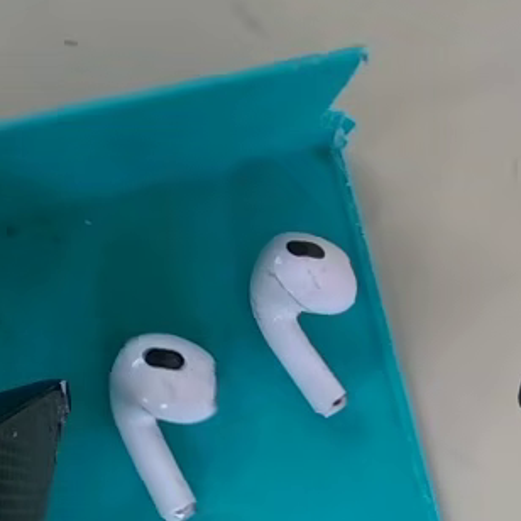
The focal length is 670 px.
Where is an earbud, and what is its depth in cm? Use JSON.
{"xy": [163, 379], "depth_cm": 13.6}
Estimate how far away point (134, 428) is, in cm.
14.0
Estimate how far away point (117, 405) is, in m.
0.14
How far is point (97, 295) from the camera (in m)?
0.15
